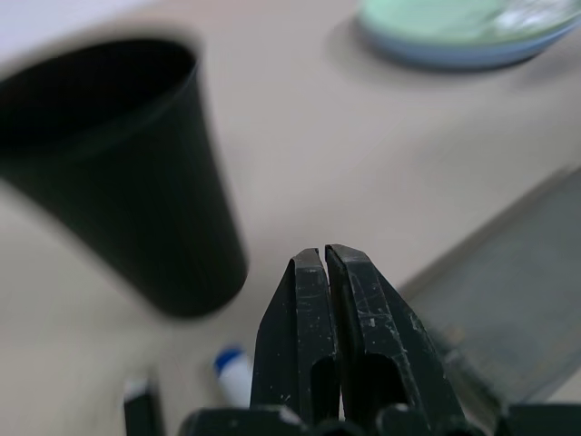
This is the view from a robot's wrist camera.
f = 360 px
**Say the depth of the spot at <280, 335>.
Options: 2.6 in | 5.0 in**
2.6 in

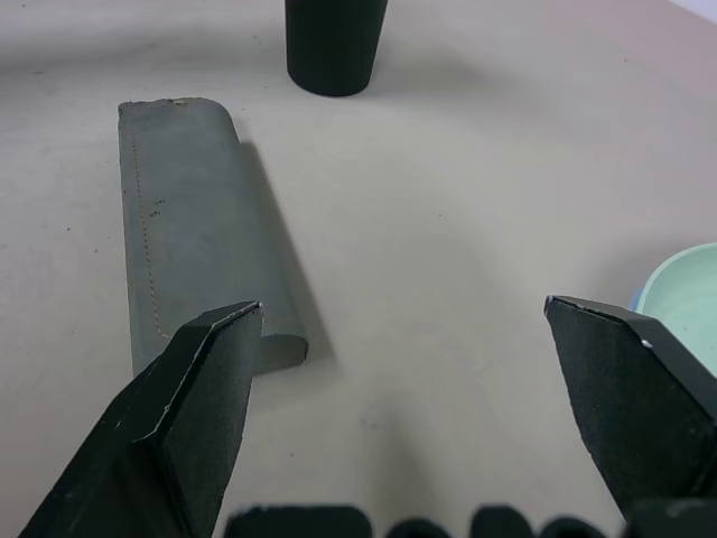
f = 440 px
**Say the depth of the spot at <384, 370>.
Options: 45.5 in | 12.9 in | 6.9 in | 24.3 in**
6.9 in

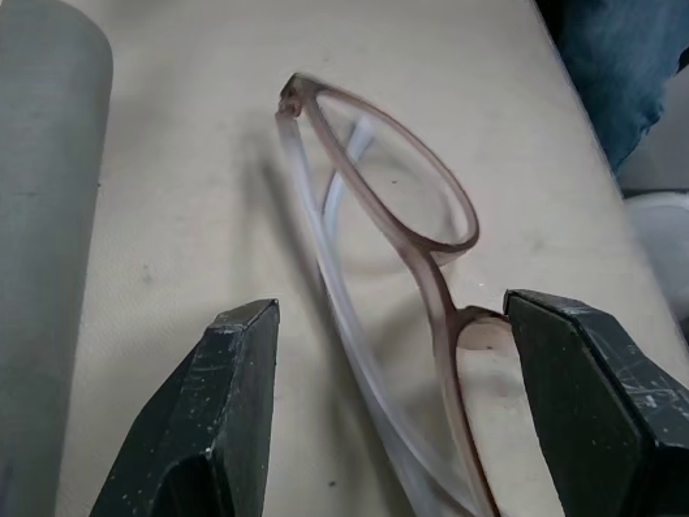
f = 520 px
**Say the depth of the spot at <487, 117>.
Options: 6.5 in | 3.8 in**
6.5 in

